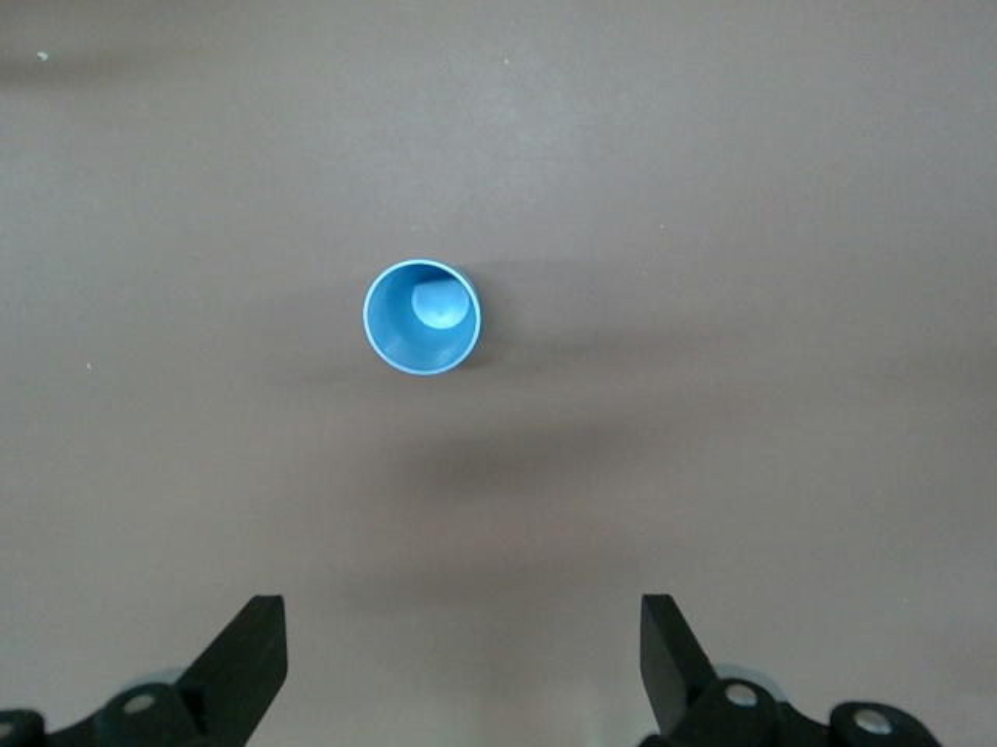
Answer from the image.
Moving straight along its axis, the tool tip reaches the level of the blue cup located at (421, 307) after 35.3 cm.
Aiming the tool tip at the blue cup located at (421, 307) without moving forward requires 5.9 cm left and 9.3 cm up.
